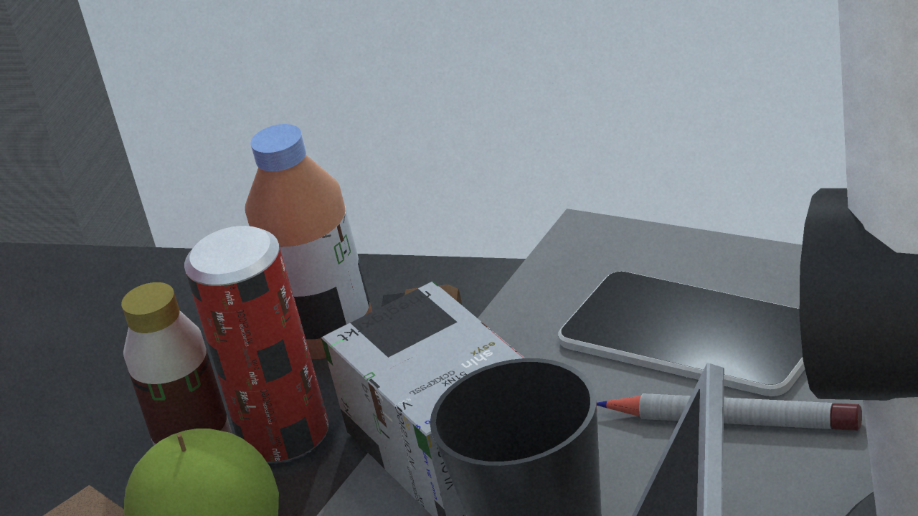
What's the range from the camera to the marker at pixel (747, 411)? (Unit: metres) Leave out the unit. 1.32
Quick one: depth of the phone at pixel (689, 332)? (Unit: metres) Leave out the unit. 1.39
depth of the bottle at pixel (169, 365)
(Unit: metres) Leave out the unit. 1.35
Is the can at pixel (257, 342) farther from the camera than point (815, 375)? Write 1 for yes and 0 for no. 1
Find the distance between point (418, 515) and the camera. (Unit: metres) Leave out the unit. 1.32
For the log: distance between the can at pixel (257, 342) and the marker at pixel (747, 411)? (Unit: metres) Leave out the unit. 0.27
